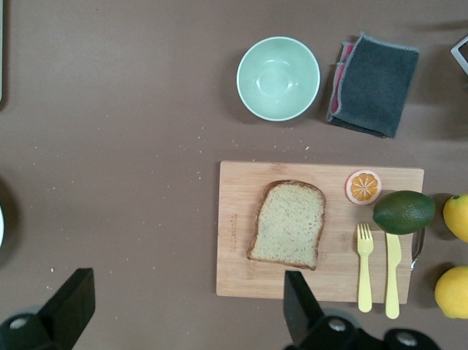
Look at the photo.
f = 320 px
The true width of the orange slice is 2.2 in.
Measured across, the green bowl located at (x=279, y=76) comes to 4.7 in.
